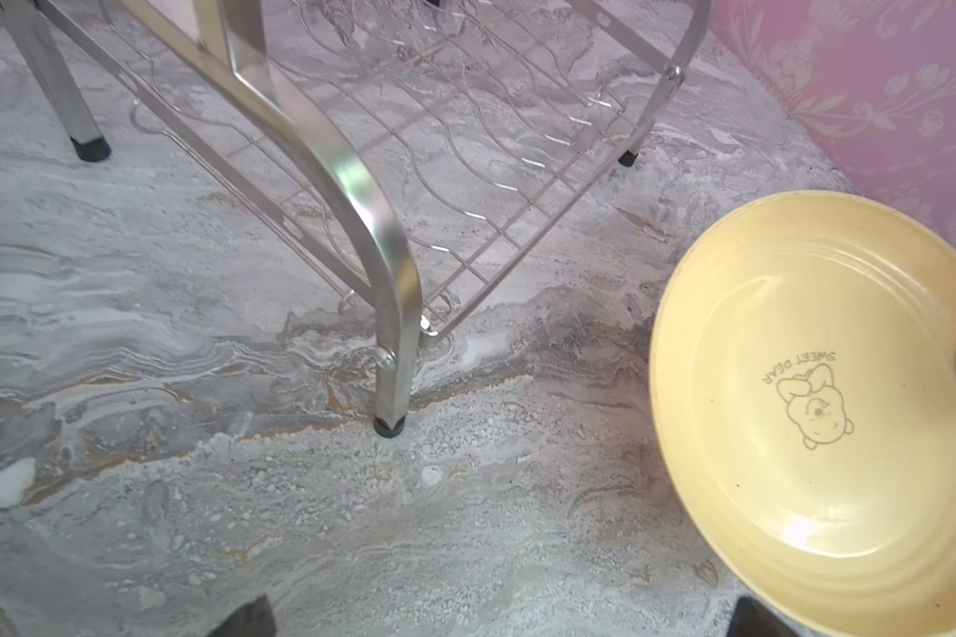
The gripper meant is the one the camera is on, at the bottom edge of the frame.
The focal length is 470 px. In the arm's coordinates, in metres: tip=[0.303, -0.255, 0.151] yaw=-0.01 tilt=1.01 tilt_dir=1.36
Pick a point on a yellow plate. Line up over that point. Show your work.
Yellow plate: at (851, 418)
Where the gripper would land: (402, 636)
Gap right in the picture: about 0.211 m
Gap up in the picture: about 0.090 m
Picture right, in the arm's axes = (cos(yaw), sin(yaw)) = (cos(-0.01), sin(-0.01)) = (1.000, -0.010)
Picture up, in the arm's axes = (-sin(yaw), cos(yaw)) = (0.010, 1.000)
Move = gap right * picture right + gap up * picture up = 0.211 * (1.000, -0.010) + 0.090 * (0.010, 1.000) = (0.212, 0.088) m
Goal = tip + move = (0.303, -0.255) + (0.212, 0.088) = (0.515, -0.167) m
Length of the move = sqrt(0.212^2 + 0.088^2) = 0.230 m
Already lined up (within 0.02 m)? 0.230 >= 0.02, so no
